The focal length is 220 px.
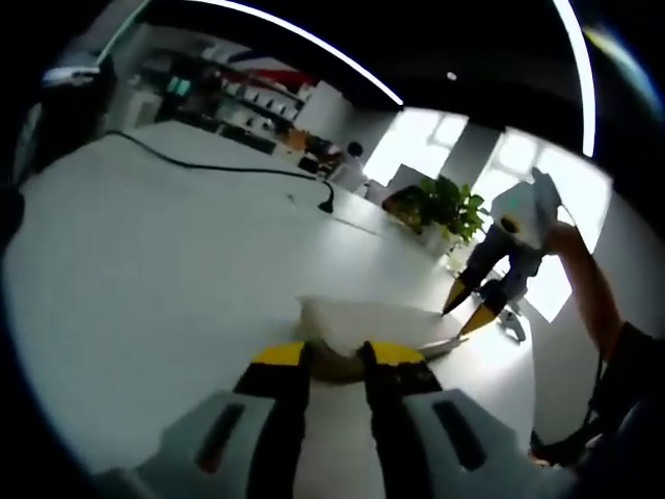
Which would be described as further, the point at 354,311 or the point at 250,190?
the point at 250,190

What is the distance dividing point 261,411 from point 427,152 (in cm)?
360.8

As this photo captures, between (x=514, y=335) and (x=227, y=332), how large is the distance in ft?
2.768

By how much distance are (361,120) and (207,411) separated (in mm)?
5406

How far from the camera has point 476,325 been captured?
7.77 inches

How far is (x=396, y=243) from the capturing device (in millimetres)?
622

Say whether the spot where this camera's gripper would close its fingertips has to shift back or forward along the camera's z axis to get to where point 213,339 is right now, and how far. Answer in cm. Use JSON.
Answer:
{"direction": "back", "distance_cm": 2.2}

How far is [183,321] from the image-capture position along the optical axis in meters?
0.098

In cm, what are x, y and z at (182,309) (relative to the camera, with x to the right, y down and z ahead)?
(-9.5, 3.8, 10.3)

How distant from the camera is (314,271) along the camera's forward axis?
236mm

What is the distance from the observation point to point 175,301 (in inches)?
4.09

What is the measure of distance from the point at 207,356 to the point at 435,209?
995 mm

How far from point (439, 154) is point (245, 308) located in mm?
3425

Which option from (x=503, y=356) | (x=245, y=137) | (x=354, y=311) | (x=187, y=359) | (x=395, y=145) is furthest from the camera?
(x=395, y=145)

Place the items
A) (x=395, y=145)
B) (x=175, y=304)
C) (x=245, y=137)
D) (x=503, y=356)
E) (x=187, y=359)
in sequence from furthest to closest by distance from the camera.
1. (x=395, y=145)
2. (x=245, y=137)
3. (x=503, y=356)
4. (x=175, y=304)
5. (x=187, y=359)

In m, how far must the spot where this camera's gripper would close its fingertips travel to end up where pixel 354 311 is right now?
0.031

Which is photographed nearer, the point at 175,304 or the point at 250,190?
the point at 175,304

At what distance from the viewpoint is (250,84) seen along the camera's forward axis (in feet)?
10.566

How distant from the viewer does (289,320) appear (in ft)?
0.499

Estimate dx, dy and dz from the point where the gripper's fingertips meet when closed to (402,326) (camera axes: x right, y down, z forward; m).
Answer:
(0.056, 0.016, 0.042)

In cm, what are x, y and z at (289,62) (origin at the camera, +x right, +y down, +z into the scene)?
(-104.2, -388.4, 330.1)

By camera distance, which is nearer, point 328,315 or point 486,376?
point 328,315

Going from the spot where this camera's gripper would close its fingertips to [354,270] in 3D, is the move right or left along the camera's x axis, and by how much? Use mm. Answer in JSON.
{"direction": "right", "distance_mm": 25}

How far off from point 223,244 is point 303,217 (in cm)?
20.7

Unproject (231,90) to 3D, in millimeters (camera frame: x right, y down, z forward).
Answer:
(-2120, -3065, 3090)

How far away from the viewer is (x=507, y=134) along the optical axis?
6.387ft

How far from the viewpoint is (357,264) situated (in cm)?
32.5
